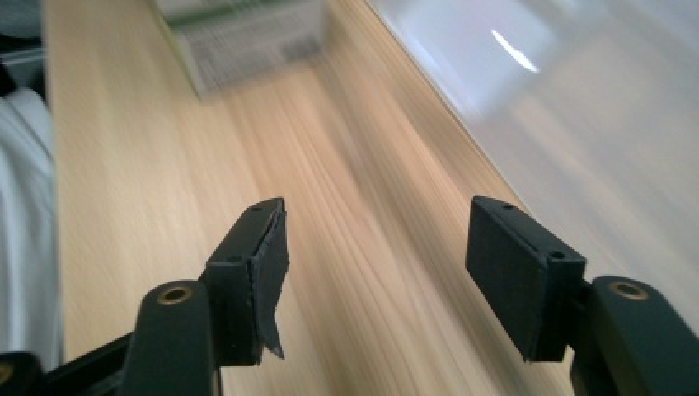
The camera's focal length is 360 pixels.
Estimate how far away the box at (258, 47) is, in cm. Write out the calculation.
Actual size ~ 8.0 cm
Edge pixels: (173, 47), (320, 47)
Size in the image = 320 - 173 = 147 px
Distance from the camera = focal length * actual size / size in the image = 360 * 8.0 / 147 = 19.6 cm
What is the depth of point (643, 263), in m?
0.157
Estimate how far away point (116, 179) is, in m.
0.162
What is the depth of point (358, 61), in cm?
21.0
